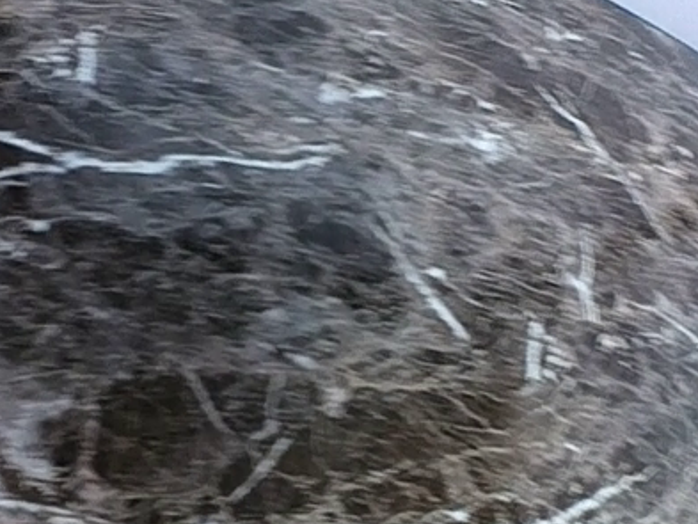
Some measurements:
- What's the depth to the spot at pixel <642, 157>?
- Maybe 0.488 metres.
- quick q: the spot at pixel <352, 11> farther from cam than the spot at pixel <54, 356>?
- yep
- Can you tell how far the spot at pixel <382, 299> is from the camera?
- Looks like 0.335 metres.
- Taking 0.44 metres as the threshold, is the spot at pixel <0, 396> beyond it from the camera?
- nope
